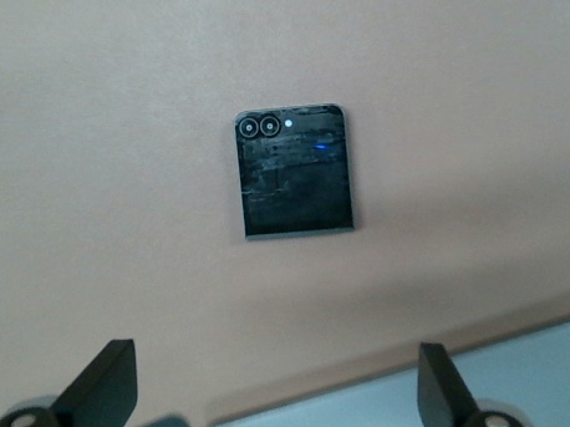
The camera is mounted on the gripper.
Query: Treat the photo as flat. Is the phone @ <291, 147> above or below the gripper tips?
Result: above
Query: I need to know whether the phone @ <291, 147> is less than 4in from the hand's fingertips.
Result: no
